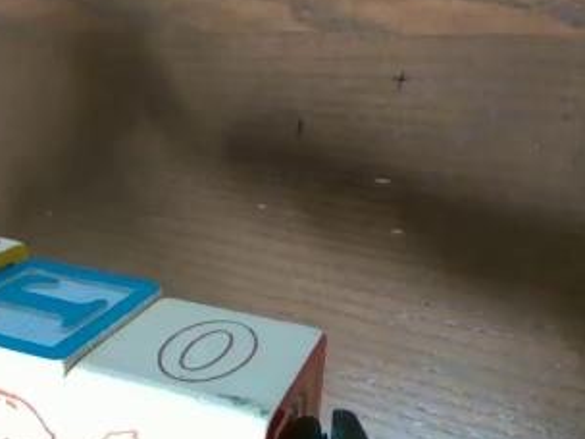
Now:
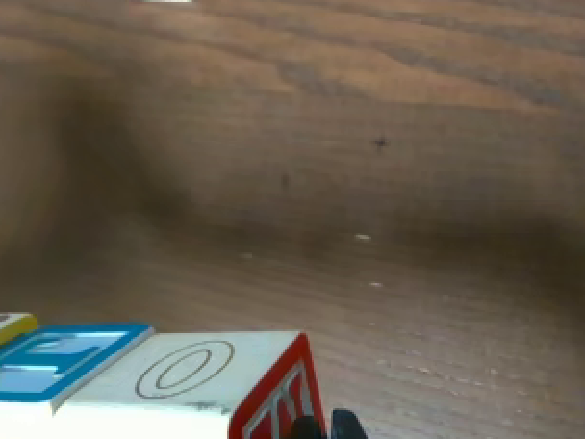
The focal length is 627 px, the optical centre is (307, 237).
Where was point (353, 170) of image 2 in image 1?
[371, 110]
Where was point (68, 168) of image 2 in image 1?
[77, 124]
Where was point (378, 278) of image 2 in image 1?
[399, 224]
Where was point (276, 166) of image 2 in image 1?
[289, 110]
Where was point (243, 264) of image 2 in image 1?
[255, 216]
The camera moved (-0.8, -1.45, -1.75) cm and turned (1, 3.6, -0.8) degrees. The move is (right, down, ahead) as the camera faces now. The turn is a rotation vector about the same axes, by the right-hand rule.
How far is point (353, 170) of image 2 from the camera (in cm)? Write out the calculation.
In image 1: (371, 110)
Lens distortion: small
With the camera's turn undone = (371, 110) rotated by (-1, -3.6, 0.8) degrees = (333, 123)
Shift in y = 123 - 170 = -47 px
Pixels from centre = 123 - 237 = -114 px
Depth = (focal length * move down - pixels from centre * move ahead) / shift = (627 * (-1.45) - (-114) * (-1.75)) / (-47) = (-909.15 - 199.5) / (-47) = -1108.65 / (-47) = 23.6 cm
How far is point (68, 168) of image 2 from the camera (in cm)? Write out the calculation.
In image 1: (77, 124)
Lens distortion: small
With the camera's turn undone = (77, 124) rotated by (-1, -3.6, 0.8) degrees = (34, 129)
Shift in y = 129 - 168 = -39 px
Pixels from centre = 129 - 237 = -108 px
Depth = (focal length * move down - pixels from centre * move ahead) / shift = (627 * (-1.45) - (-108) * (-1.75)) / (-39) = (-909.15 - 189) / (-39) = -1098.15 / (-39) = 28.2 cm
